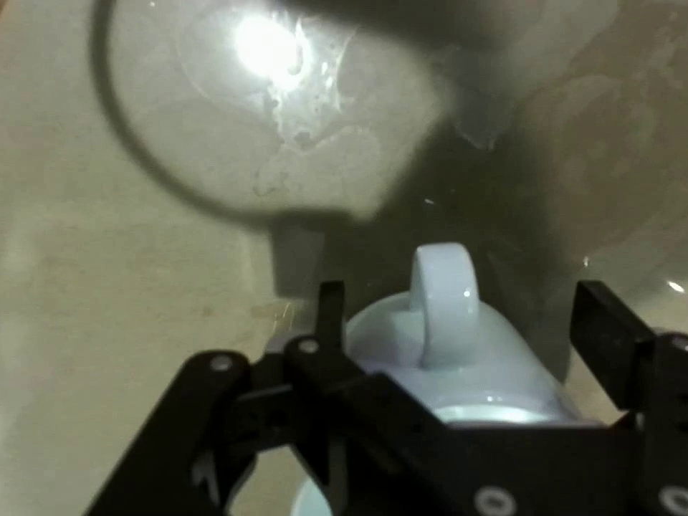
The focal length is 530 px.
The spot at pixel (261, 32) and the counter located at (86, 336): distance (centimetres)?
12.6 centimetres
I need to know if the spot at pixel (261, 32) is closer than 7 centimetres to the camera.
No
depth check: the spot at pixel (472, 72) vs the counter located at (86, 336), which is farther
The counter located at (86, 336)
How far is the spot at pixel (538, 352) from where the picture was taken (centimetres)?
19.8 centimetres
